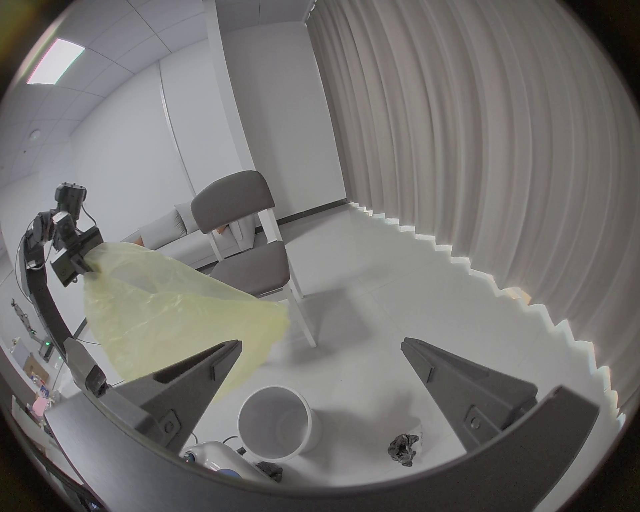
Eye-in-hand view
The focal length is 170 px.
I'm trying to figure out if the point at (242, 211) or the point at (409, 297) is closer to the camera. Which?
The point at (242, 211) is in front.
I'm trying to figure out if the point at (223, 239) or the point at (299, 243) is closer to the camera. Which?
The point at (223, 239) is in front.
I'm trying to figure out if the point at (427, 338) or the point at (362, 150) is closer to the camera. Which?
The point at (427, 338) is in front.
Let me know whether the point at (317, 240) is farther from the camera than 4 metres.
No
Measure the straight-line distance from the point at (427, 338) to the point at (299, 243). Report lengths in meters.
I'd say 1.40 metres.
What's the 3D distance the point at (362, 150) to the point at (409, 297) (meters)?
Roughly 1.55 metres in a straight line.
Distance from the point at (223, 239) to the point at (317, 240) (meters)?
~0.93 metres
